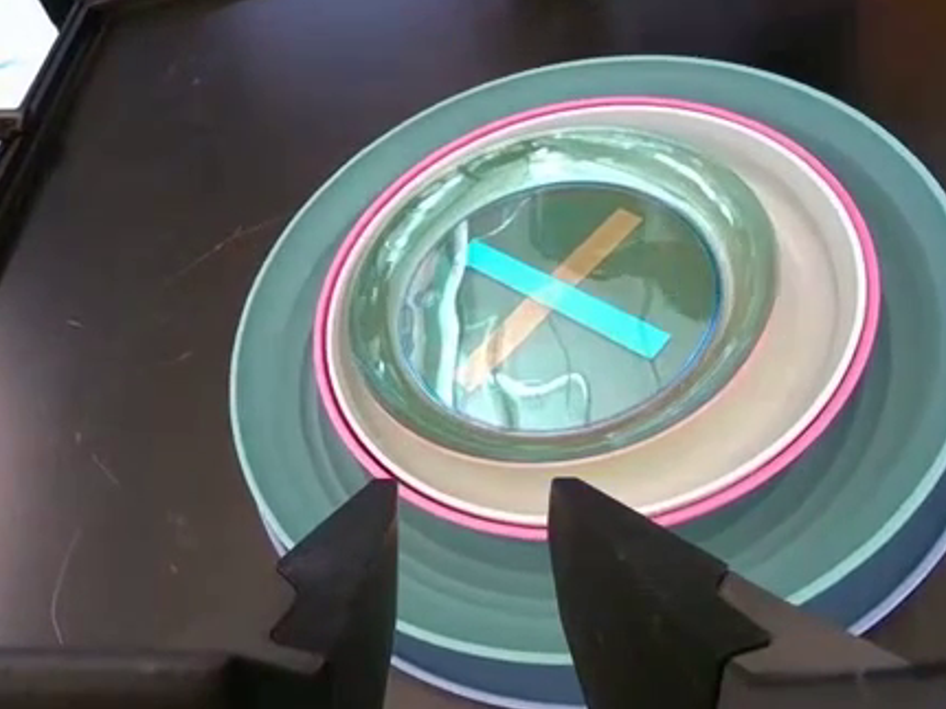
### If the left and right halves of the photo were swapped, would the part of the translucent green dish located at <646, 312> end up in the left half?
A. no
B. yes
B. yes

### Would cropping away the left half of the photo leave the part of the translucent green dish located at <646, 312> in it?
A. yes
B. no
A. yes

